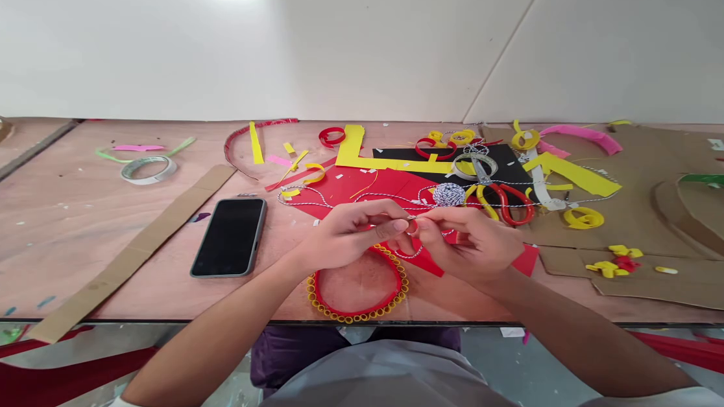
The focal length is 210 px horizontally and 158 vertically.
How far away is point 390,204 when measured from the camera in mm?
199

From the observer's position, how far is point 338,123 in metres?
0.53

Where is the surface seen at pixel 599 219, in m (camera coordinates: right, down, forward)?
(0.392, 0.036, 0.350)

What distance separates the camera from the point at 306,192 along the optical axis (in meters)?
0.38

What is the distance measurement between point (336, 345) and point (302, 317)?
340 millimetres

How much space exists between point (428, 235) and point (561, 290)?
28.0 centimetres

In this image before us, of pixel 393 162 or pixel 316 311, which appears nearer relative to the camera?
pixel 316 311

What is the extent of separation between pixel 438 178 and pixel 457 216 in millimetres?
272

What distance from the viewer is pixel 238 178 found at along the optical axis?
0.40 m

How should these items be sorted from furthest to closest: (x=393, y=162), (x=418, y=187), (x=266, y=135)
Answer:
(x=266, y=135), (x=393, y=162), (x=418, y=187)

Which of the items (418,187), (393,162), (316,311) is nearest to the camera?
(316,311)

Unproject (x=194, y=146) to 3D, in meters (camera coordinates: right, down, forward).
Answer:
(-0.378, -0.172, 0.462)

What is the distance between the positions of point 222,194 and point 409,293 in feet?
1.27

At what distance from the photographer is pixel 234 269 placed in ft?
0.91

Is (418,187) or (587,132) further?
(587,132)

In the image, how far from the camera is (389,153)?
46.9 cm

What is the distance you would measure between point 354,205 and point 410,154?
32.7 centimetres

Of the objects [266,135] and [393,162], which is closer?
[393,162]

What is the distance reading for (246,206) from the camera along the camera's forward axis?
34.1 cm

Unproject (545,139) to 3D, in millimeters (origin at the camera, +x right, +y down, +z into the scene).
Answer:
(453, -211, 536)

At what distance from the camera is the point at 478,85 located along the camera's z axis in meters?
0.46

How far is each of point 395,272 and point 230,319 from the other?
20.1 centimetres

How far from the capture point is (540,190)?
375 millimetres
